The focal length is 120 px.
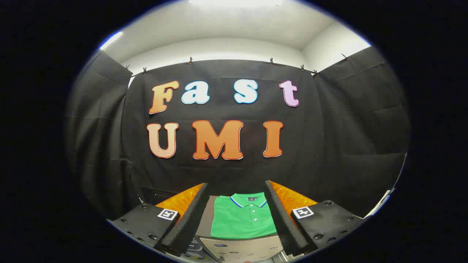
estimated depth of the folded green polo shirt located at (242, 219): 35.1 centimeters
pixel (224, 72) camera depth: 92.6 centimeters
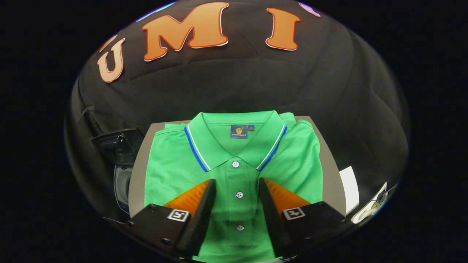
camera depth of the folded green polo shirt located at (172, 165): 16.8 centimeters
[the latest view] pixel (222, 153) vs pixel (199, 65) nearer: pixel (222, 153)
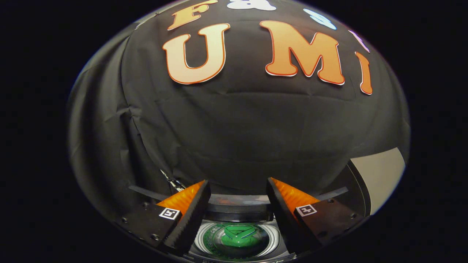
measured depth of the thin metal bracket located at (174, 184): 69.9 centimeters
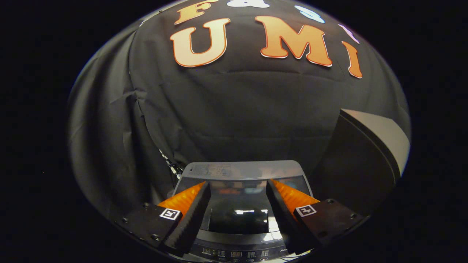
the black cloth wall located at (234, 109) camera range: 54.9 centimeters
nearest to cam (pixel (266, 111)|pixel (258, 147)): pixel (266, 111)
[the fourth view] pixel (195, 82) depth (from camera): 49.0 centimeters
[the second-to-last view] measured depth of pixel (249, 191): 71.6 centimeters
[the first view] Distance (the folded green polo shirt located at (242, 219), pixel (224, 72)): 119.3 centimeters
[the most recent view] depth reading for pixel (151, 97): 48.6 centimeters
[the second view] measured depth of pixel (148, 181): 13.7 centimeters
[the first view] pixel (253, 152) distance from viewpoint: 90.3 centimeters
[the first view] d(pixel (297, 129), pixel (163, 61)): 173.8 centimeters
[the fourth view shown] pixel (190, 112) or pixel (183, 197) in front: pixel (183, 197)
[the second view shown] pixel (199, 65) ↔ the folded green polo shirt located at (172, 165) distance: 49.2 centimeters
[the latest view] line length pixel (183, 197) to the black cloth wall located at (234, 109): 49.9 centimeters
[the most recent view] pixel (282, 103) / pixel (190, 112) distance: 47.3 centimeters
